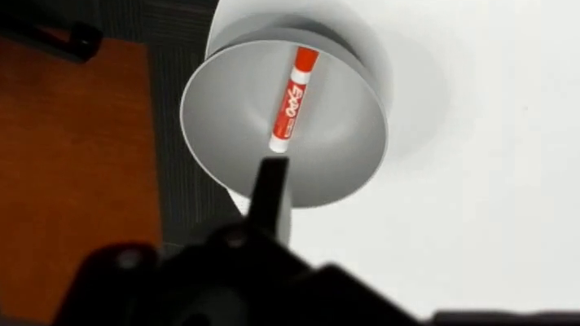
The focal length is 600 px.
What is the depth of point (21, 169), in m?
1.63
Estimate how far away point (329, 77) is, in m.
0.53
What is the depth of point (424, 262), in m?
0.66
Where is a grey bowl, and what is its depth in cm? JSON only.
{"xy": [236, 85], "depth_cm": 53.3}
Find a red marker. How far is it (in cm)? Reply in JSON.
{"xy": [290, 98], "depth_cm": 52.0}
